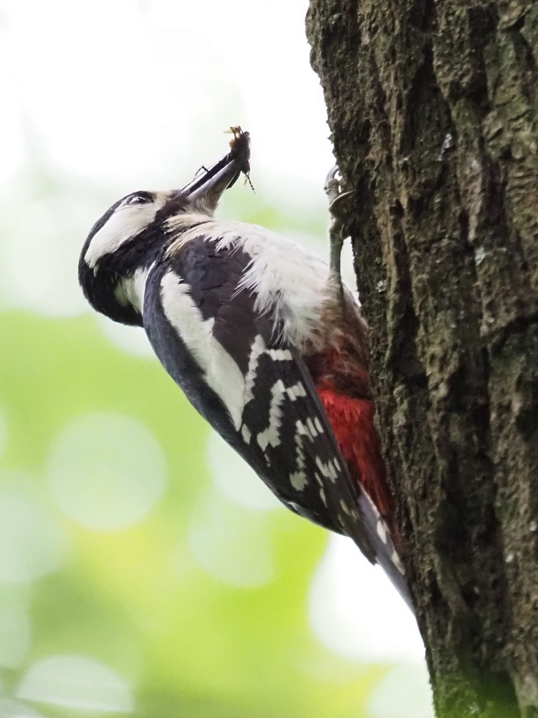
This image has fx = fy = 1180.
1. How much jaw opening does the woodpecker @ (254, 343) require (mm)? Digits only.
61
